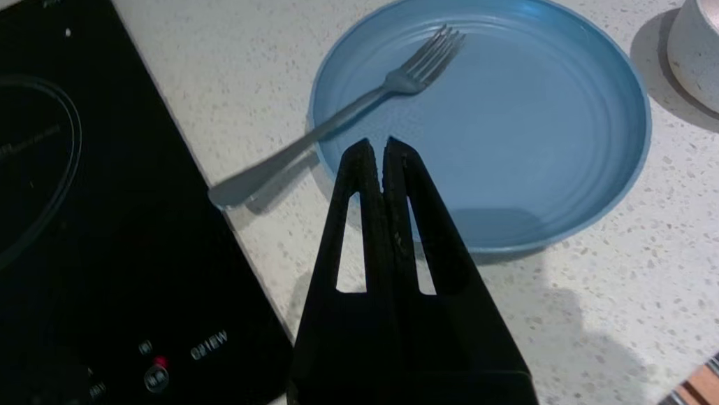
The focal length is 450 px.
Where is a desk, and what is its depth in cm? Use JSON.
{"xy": [250, 9], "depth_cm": 36.5}
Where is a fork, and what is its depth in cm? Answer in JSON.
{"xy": [341, 121], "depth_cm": 28.8}
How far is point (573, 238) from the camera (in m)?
0.252
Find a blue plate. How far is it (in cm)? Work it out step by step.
Location: (516, 148)
Opposite edges: (345, 34), (628, 189)
Span in pixels = √((628 − 345)² + (189 − 34)²) = 323 px
True span ≈ 19.4 cm
Depth = focal length × true span ÷ span in pixels = 450 × 19.4 ÷ 323 = 27.0 cm
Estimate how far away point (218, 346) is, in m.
0.238
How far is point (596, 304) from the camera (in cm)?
23.5
